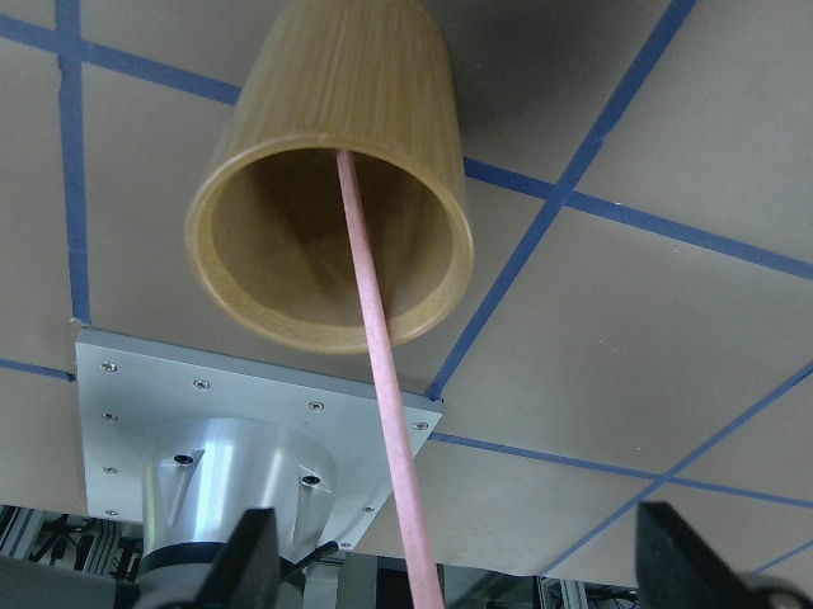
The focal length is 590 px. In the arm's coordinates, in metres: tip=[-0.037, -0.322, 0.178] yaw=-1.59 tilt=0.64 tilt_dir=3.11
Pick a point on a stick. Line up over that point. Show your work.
Stick: pixel (382, 382)
Where the gripper would land: (433, 178)
Gap right in the image ~ -0.019 m
Gap up in the image ~ 0.022 m (as if seen from straight overhead; perspective puts the point's pixel below the landing spot)
Image right, in the arm's axes = (cos(yaw), sin(yaw)) = (cos(-1.59), sin(-1.59)) = (-0.019, -1.000)
Image up, in the arm's axes = (-sin(yaw), cos(yaw)) = (1.000, -0.019)
Move = gap right * image right + gap up * image up = -0.019 * (-0.019, -1.000) + 0.022 * (1.000, -0.019) = (0.022, 0.019) m
Goal = tip + move = (-0.037, -0.322) + (0.022, 0.019) = (-0.015, -0.303) m
Length of the move = sqrt(0.022**2 + 0.019**2) = 0.029 m
Already lined up (within 0.02 m)? 0.029 >= 0.02, so no
